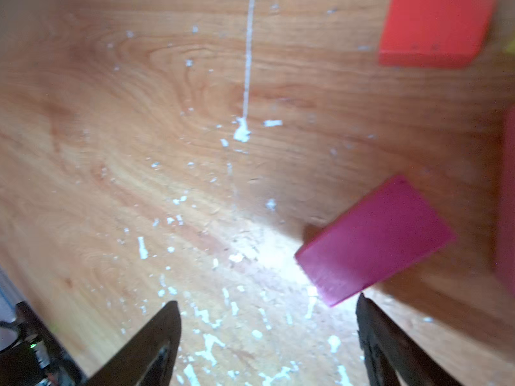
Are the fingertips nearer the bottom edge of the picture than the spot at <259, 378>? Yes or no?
No

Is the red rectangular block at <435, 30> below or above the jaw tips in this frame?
Above

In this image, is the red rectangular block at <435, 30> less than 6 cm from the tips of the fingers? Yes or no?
No

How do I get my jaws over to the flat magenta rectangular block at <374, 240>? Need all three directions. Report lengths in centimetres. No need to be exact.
Right: 5 cm; up: 3 cm; forward: 1 cm

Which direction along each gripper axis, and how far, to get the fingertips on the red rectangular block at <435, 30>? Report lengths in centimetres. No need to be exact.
Right: 6 cm; up: 10 cm; forward: 3 cm

